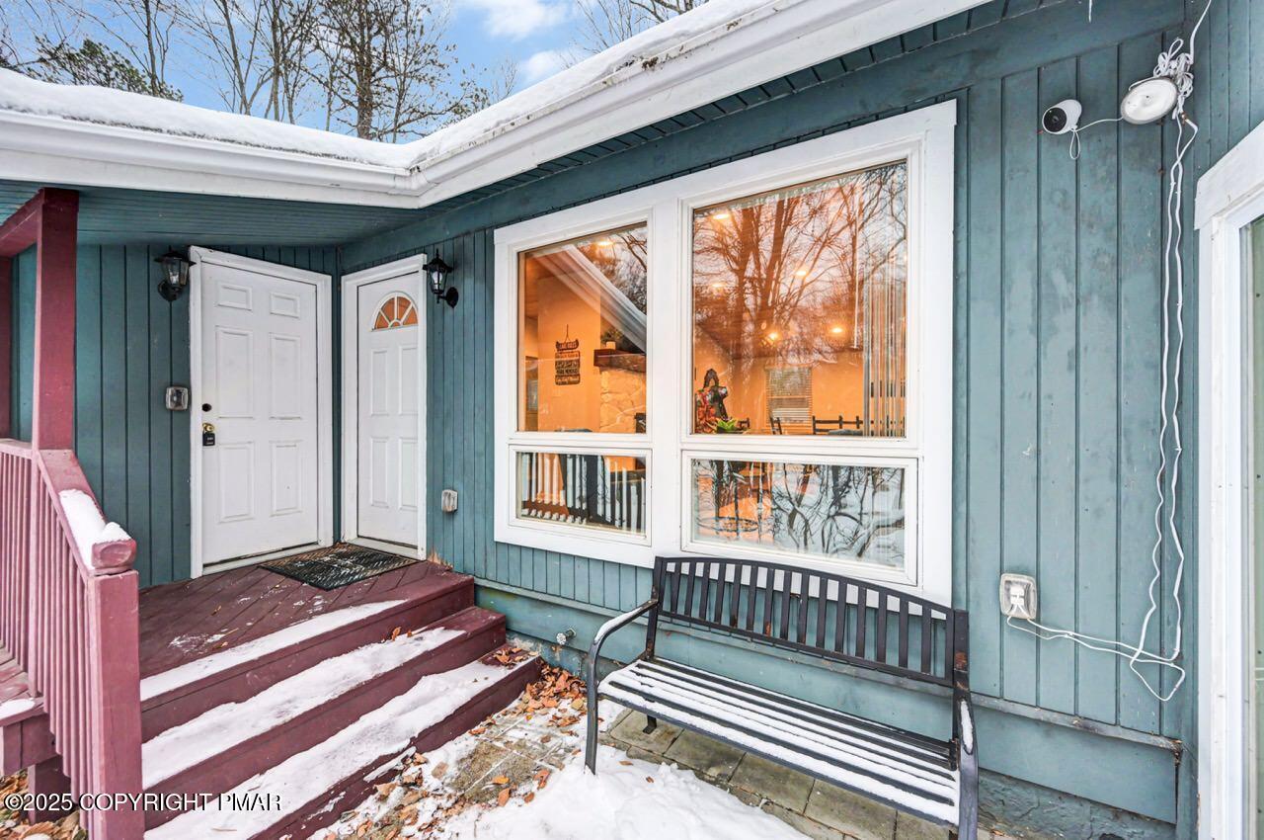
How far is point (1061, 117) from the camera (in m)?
1.539
